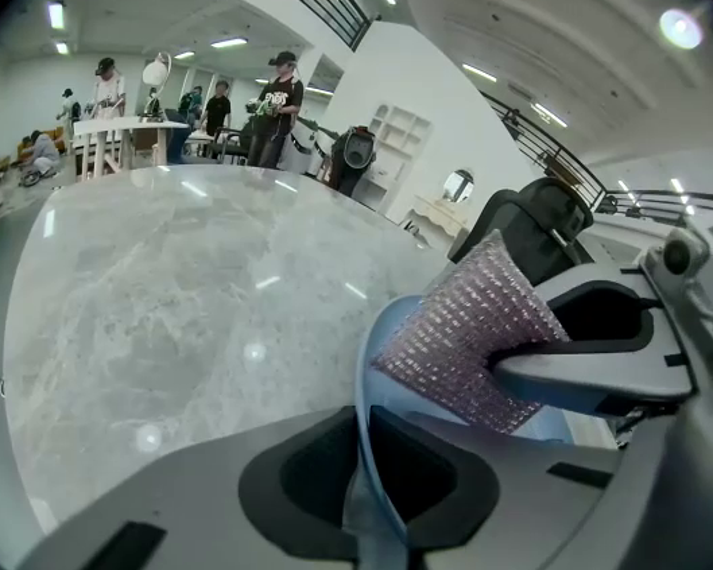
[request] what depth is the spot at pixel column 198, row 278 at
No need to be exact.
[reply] About 0.14m.
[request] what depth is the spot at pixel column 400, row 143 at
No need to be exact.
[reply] About 2.97m.
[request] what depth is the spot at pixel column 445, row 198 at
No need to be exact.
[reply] About 2.96m.
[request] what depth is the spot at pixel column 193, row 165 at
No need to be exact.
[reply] About 0.35m.
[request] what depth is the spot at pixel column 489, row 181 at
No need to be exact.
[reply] About 2.66m.
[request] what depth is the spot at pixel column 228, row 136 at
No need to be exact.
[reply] About 2.23m.
